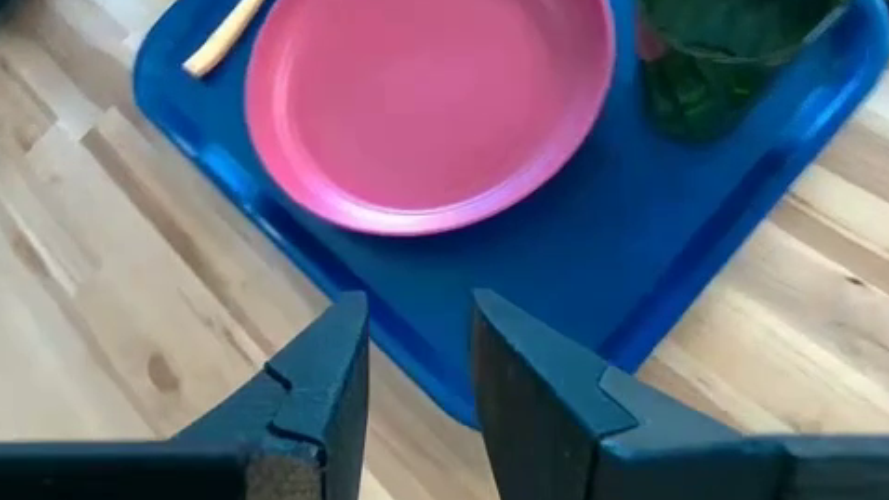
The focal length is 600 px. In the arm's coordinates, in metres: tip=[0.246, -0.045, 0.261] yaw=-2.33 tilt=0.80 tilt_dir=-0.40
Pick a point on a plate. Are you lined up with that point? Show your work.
Plate: pixel (430, 65)
Spot straight below the gripper: (546, 405)
Offset right in the picture ~ -0.055 m
Offset up in the picture ~ 0.234 m
Picture right, in the arm's axes = (cos(yaw), sin(yaw)) = (cos(-2.33), sin(-2.33)) = (-0.688, -0.725)
Picture up, in the arm's axes = (-sin(yaw), cos(yaw)) = (0.725, -0.688)
Move = offset right * picture right + offset up * picture up = -0.055 * (-0.688, -0.725) + 0.234 * (0.725, -0.688) = (0.207, -0.121) m
Target = tip + move = (0.246, -0.045) + (0.207, -0.121) = (0.453, -0.166) m
Length of the move = sqrt(0.207**2 + (-0.121)**2) = 0.240 m
Lined up (within 0.02 m)? 0.240 >= 0.02, so no
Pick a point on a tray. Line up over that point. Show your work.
Tray: pixel (765, 201)
Spot straight below the gripper: (546, 405)
Offset right in the picture ~ 0.130 m
Offset up in the picture ~ 0.104 m
Picture right, in the arm's axes = (cos(yaw), sin(yaw)) = (cos(-2.33), sin(-2.33)) = (-0.688, -0.725)
Picture up, in the arm's axes = (-sin(yaw), cos(yaw)) = (0.725, -0.688)
Move = offset right * picture right + offset up * picture up = 0.130 * (-0.688, -0.725) + 0.104 * (0.725, -0.688) = (-0.014, -0.166) m
Target = tip + move = (0.246, -0.045) + (-0.014, -0.166) = (0.232, -0.211) m
Length of the move = sqrt((-0.014)**2 + (-0.166)**2) = 0.167 m
Lined up to begin with (within 0.02 m)? 0.167 >= 0.02, so no
